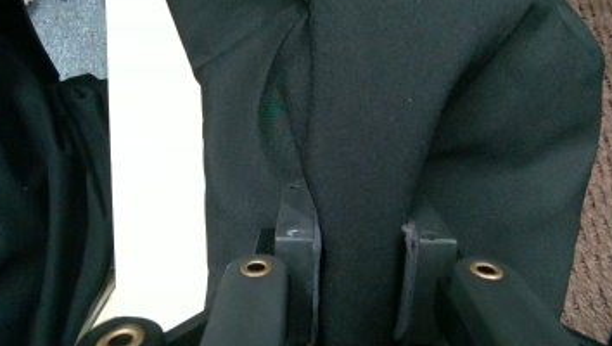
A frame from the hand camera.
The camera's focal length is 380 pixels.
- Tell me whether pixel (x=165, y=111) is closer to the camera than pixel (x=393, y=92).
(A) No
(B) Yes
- (A) No
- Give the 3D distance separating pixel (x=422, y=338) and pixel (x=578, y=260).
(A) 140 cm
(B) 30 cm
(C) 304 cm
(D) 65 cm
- (B) 30 cm
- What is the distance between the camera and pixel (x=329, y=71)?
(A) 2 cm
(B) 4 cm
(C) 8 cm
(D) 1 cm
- (C) 8 cm
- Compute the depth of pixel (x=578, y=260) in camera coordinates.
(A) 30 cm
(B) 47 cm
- (A) 30 cm
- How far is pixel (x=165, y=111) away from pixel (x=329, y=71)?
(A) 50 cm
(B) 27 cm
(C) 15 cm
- (B) 27 cm
